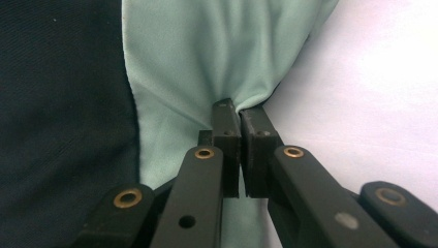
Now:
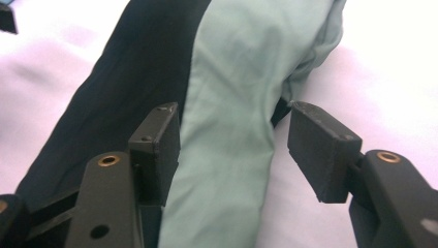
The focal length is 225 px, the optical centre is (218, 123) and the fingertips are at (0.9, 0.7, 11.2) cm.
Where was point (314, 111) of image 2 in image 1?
[250, 109]
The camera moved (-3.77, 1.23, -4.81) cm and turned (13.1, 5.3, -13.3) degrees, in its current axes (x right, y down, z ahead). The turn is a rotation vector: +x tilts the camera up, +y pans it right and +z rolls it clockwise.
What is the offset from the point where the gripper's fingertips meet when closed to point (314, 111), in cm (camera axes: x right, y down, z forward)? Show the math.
Match in image 1: (250, 109)
Lens distortion: small
Corrected for the turn = (250, 109) rotated by (-13.1, -5.3, 13.3) degrees = (226, 166)
Shift in x = 226 - 314 = -88 px
Pixels from centre = 226 - 218 = 8 px
Depth = (focal length * move right - pixels from centre * move ahead) / shift = (225 * (-3.77) - 8 * (-4.81)) / (-88) = (-848.25 - (-38.48)) / (-88) = -809.77 / (-88) = 9.2 cm
Right of the camera = (x - centre x) * depth / focal length = (314 - 218) * 9.2 / 225 = 3.9 cm
Down from the camera = (y - centre y) * depth / focal length = (111 - 123) * 9.2 / 225 = -0.5 cm
Offset = (right, down, depth) - fingertips = (3.9, -0.5, 9.2) - (0.9, 0.7, 11.2) = (3.0, -1.2, -2.0) cm
Between the fingers? maybe
